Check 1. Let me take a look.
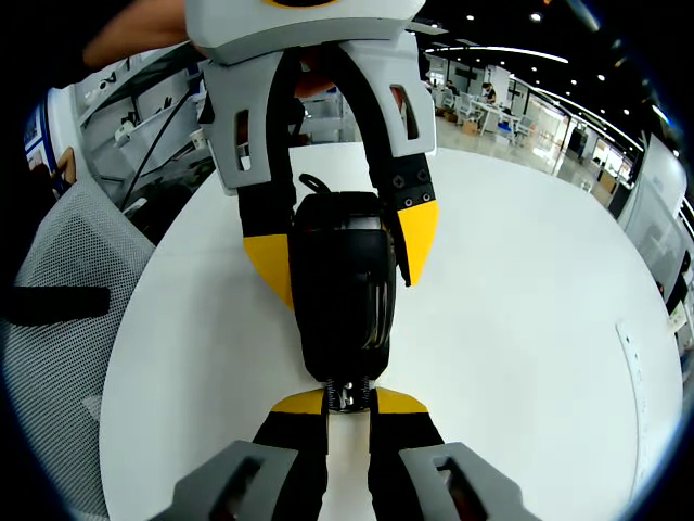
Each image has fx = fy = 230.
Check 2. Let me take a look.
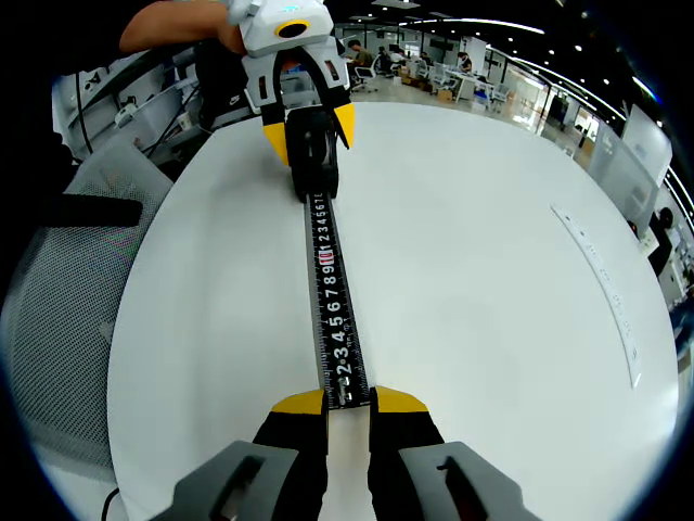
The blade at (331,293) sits fifteen centimetres from the camera.
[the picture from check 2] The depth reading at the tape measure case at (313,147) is nineteen centimetres.
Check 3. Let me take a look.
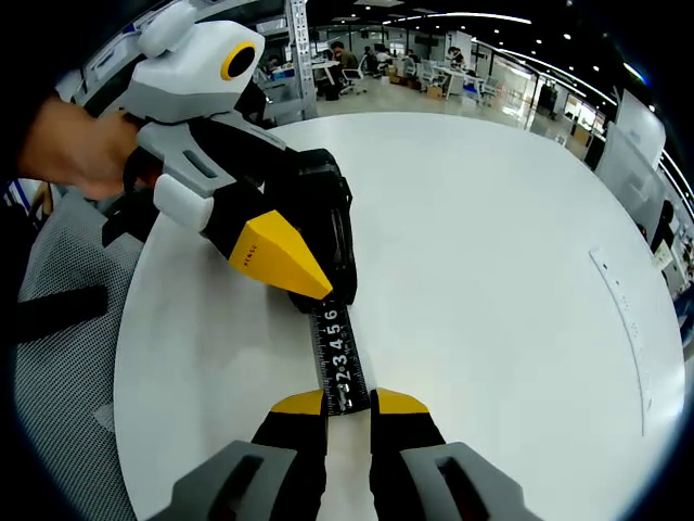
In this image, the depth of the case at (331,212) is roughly twelve centimetres.
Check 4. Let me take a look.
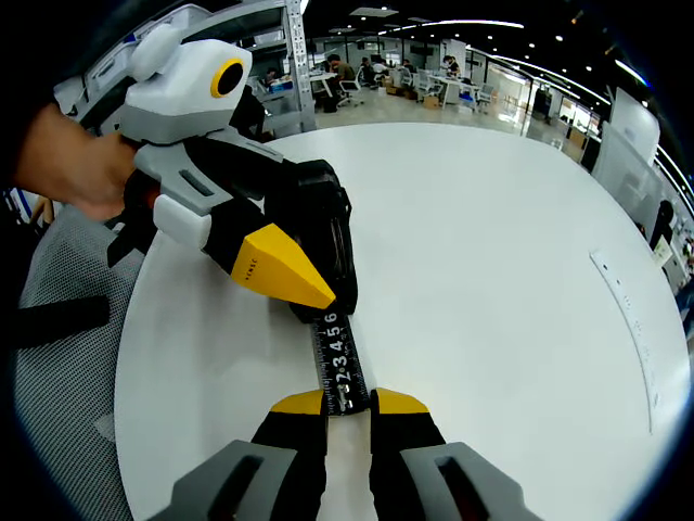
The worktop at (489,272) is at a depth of seventeen centimetres.
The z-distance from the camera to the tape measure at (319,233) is twelve centimetres.
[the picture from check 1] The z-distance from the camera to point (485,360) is fourteen centimetres.
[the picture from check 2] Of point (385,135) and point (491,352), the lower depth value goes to point (491,352).
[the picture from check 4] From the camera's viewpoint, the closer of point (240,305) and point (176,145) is point (176,145).
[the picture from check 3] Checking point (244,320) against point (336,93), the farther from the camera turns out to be point (336,93).
